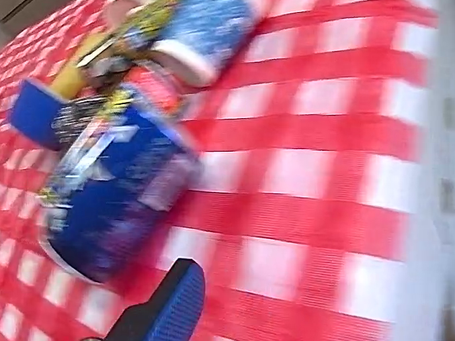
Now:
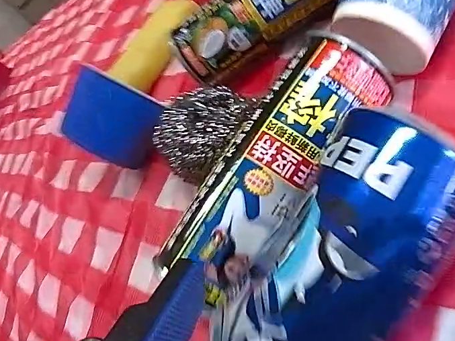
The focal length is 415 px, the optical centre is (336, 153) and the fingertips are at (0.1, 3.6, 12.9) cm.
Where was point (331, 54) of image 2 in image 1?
[139, 73]
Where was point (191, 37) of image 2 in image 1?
[89, 63]
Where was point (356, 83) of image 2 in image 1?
[153, 90]
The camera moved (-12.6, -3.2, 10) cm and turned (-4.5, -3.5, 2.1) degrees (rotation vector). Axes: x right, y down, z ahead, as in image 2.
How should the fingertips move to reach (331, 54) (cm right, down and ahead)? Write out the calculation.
Same point in image 1: (139, 73)
Lens distortion: too large to triangulate
Estimated depth: about 17.6 cm
Right of the camera = (x - centre x) * depth / focal length = (331 - 336) * 17.6 / 415 = -0.2 cm
Down from the camera = (y - centre y) * depth / focal length = (54 - 153) * 17.6 / 415 = -4.2 cm
From the fingertips = (right, down, depth) - fingertips = (-0.2, -4.2, 17.6) - (0.1, 3.6, 12.9) = (-0.3, -7.8, 4.7) cm
Would the fingertips close on that exact spot? no
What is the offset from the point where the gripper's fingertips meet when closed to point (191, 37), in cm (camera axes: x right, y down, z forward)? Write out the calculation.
Same point in image 1: (89, 63)
Lens distortion: too large to triangulate
Estimated depth: about 24.7 cm
Right of the camera: about -9.3 cm
Down from the camera: about -7.4 cm
From the fingertips = (right, down, depth) - fingertips = (-9.3, -7.4, 24.7) - (0.1, 3.6, 12.9) = (-9.4, -11.0, 11.8) cm
Would the fingertips close on that exact spot? no
